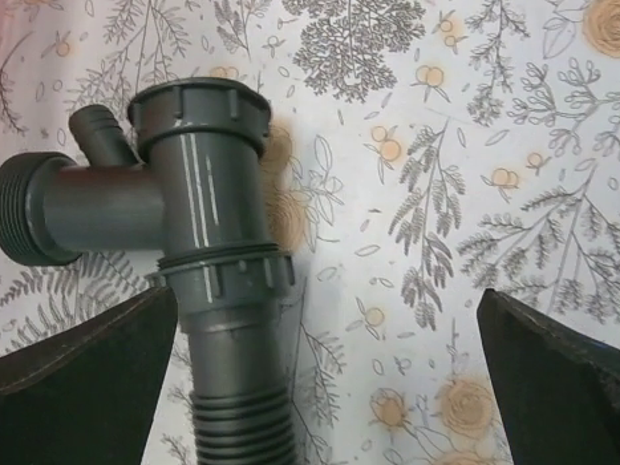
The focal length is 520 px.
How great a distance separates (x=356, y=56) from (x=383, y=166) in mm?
65

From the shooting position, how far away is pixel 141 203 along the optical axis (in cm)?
23.9

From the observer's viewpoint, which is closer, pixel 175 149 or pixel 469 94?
pixel 175 149

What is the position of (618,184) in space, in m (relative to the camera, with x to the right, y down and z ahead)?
(0.161, -0.025, 0.264)

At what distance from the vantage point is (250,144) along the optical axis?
246mm

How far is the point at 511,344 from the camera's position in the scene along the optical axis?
0.403ft

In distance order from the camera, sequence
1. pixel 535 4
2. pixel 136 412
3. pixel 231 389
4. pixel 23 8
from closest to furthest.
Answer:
pixel 136 412
pixel 231 389
pixel 535 4
pixel 23 8

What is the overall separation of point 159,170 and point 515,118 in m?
0.185

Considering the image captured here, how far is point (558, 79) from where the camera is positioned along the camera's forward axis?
0.275 metres

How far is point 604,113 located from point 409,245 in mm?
126

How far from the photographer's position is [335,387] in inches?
10.56

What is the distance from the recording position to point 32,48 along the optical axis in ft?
1.038

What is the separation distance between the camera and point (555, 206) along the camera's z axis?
0.266 meters

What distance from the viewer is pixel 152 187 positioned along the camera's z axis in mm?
238

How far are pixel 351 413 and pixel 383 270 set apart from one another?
0.248ft

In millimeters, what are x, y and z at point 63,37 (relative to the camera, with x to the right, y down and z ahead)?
(-147, -116, 315)

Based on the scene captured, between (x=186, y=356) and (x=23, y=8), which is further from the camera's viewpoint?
(x=23, y=8)
